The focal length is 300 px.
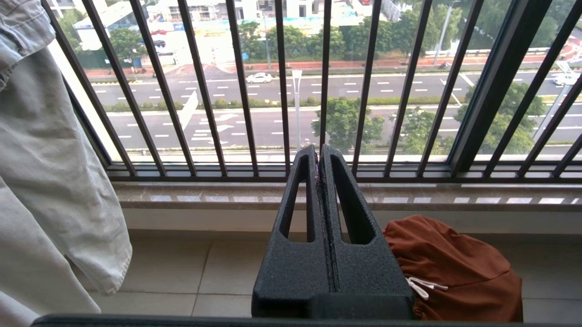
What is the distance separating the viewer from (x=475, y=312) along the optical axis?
71.1 cm

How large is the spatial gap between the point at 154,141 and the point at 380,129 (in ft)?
2.76

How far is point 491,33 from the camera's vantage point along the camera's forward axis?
810 mm

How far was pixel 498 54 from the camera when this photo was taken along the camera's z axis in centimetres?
84.4

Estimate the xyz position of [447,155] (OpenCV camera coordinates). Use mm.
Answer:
(592, -47, 1140)

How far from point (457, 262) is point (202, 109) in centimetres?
89.0

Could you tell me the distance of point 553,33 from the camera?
801 millimetres

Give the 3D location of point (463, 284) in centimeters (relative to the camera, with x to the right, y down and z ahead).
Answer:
(42.9, 29.6, 74.7)

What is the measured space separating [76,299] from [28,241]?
0.588 ft

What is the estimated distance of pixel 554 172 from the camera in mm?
1084

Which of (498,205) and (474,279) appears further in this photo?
(498,205)

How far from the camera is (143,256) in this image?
1293 mm

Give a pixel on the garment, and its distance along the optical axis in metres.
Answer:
(450, 267), 0.769 metres

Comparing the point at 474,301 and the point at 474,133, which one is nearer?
the point at 474,301

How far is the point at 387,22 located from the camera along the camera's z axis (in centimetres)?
78.7

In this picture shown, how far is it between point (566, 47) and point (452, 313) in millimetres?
787

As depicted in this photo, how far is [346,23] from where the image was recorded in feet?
2.59
